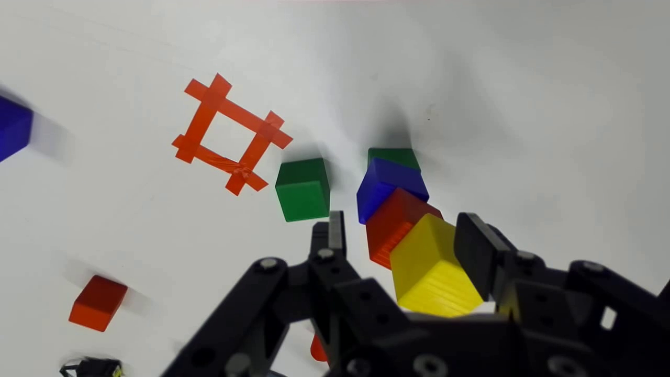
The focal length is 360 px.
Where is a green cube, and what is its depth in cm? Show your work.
Position in the image: (301, 186)
Endpoints: (298, 160), (306, 219)
Size in the image = √((306 − 298)² + (219 − 160)²) = 60 px
Actual size ≈ 6.6 cm
Depth = focal length × actual size ÷ size in the image = 360 × 6.6 ÷ 60 = 39.6 cm
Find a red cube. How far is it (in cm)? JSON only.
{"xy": [96, 305], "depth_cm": 49.4}
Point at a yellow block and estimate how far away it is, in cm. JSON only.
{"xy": [436, 291], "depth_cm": 23.3}
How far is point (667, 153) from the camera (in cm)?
39.7
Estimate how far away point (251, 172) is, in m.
0.420
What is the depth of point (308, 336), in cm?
59.3
